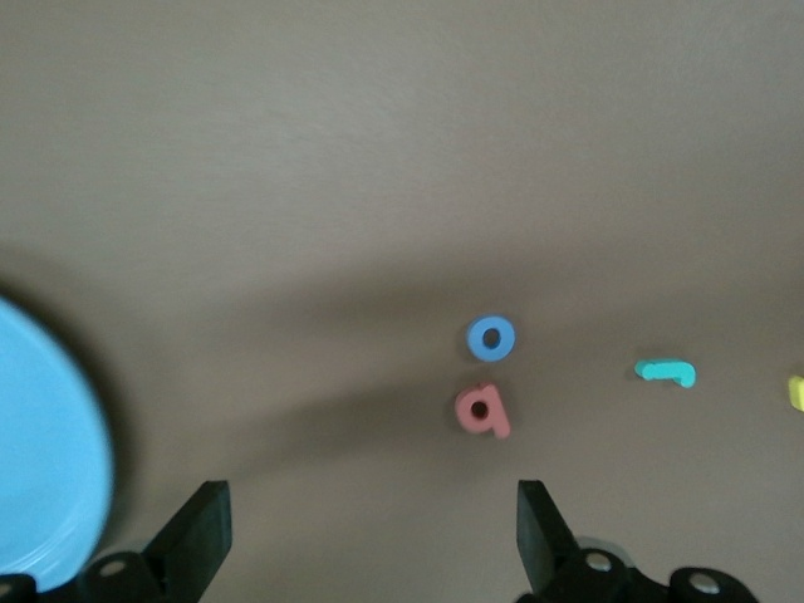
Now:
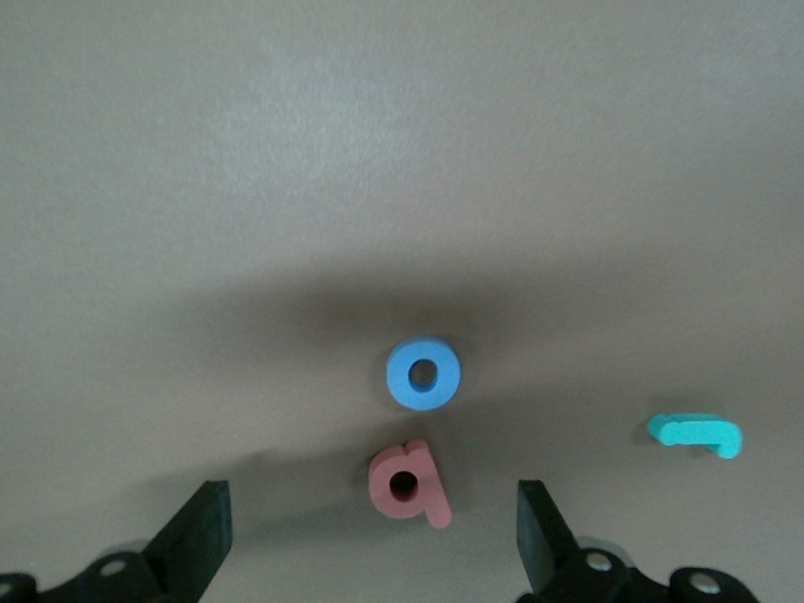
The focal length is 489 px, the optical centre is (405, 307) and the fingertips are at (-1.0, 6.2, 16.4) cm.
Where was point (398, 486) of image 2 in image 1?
[475, 411]
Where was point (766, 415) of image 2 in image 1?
[712, 358]
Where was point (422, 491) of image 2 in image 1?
[491, 414]
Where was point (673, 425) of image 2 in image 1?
[651, 366]
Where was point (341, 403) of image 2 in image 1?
[436, 359]
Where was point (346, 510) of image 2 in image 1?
[441, 428]
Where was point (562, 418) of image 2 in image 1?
[579, 364]
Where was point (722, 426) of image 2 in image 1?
[683, 366]
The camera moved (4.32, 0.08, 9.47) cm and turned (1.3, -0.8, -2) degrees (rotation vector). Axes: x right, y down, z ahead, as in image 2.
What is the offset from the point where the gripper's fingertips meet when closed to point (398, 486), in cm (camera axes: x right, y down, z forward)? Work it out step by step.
Match in image 1: (475, 411)
Lens distortion: small
With the camera's turn undone = (475, 411) rotated by (-1.3, 0.8, 2) degrees = (478, 425)
Disparity in x = 478 - 398 = 80 px
Pixels from centre = 478 - 405 = 73 px
Depth = (focal length × move right - pixels from centre × move ahead) / disparity = (489 × 4.32 - 73 × 9.47) / 80 = (2112.48 - 691.31) / 80 = 1421.17 / 80 = 17.8 cm
Right of the camera = (x - centre x) × depth / focal length = (398 - 405) × 17.8 / 489 = -0.3 cm
Down from the camera = (y - centre y) × depth / focal length = (486 - 307) × 17.8 / 489 = 6.5 cm
From the fingertips = (right, down, depth) - fingertips = (-0.3, 6.5, 17.8) - (-1.0, 6.2, 16.4) = (0.7, 0.3, 1.4) cm
Is that point where the fingertips would close? maybe
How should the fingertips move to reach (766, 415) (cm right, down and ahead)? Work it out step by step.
Match in image 1: (712, 358)
Lens distortion: small
With the camera's turn undone = (712, 358) rotated by (-1.3, 0.8, 2) degrees = (720, 381)
Disparity in x = 720 - 766 = -46 px
Pixels from centre = 720 - 405 = 315 px
Depth = (focal length × move right - pixels from centre × move ahead) / disparity = (489 × 4.32 - 315 × 9.47) / (-46) = (2112.48 - 2983.05) / (-46) = -870.57 / (-46) = 18.9 cm
Right of the camera = (x - centre x) × depth / focal length = (766 - 405) × 18.9 / 489 = 14.0 cm
Down from the camera = (y - centre y) × depth / focal length = (415 - 307) × 18.9 / 489 = 4.2 cm
From the fingertips = (right, down, depth) - fingertips = (14.0, 4.2, 18.9) - (-1.0, 6.2, 16.4) = (15.0, -2.0, 2.5) cm
Is that point where the fingertips would close? no
